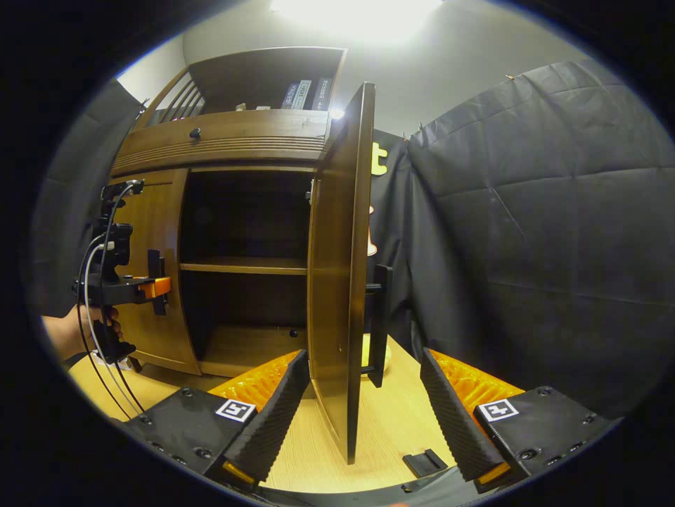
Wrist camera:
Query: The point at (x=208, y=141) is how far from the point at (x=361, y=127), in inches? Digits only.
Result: 15
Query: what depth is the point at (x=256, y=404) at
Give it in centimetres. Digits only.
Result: 8
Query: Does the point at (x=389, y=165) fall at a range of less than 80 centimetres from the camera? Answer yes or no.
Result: No
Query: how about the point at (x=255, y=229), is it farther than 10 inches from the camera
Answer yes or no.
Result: Yes
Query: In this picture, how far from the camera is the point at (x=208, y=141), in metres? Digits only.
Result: 0.36
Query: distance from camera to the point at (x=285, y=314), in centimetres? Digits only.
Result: 83
